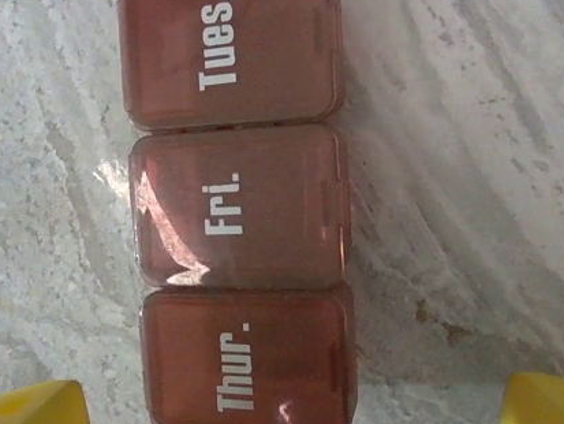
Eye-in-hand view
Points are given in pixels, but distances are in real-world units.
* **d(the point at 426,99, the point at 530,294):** 4.3 cm.
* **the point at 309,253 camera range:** 9.2 cm.
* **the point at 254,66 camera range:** 9.2 cm.
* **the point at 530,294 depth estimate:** 10.2 cm.
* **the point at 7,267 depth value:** 13.6 cm.
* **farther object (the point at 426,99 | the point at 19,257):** The point at 19,257.
